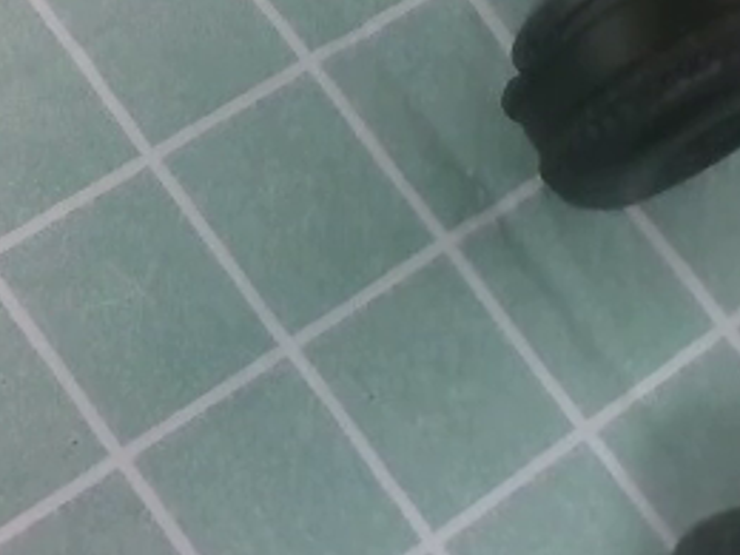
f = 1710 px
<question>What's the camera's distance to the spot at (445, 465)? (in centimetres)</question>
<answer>It's about 36.0 cm away.</answer>
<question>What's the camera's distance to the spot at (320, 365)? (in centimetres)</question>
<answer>It's about 36.2 cm away.</answer>
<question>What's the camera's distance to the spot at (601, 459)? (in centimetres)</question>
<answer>It's about 36.9 cm away.</answer>
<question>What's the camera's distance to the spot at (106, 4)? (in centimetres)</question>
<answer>It's about 37.8 cm away.</answer>
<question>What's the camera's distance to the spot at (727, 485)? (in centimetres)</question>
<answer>It's about 37.5 cm away.</answer>
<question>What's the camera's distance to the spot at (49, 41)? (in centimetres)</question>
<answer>It's about 37.2 cm away.</answer>
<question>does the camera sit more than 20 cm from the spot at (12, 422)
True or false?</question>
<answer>true</answer>
